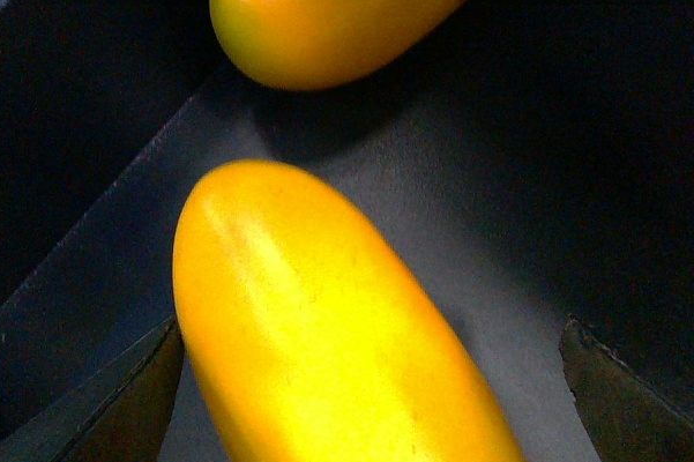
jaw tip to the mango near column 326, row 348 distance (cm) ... 2.2
